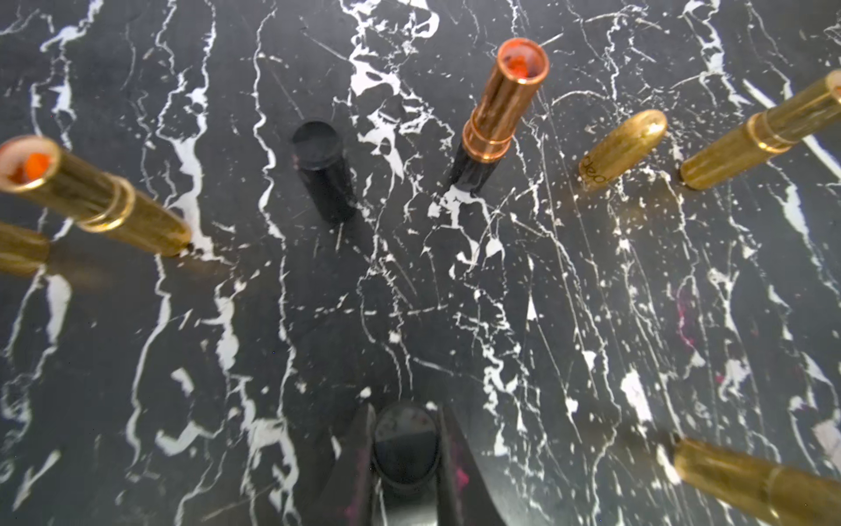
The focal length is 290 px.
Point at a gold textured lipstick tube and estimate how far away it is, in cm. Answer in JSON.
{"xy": [83, 200], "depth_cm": 9.3}
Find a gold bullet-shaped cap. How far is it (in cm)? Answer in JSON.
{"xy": [629, 143], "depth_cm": 13.0}
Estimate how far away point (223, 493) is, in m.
0.11
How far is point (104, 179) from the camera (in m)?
0.10
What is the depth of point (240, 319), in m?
0.13
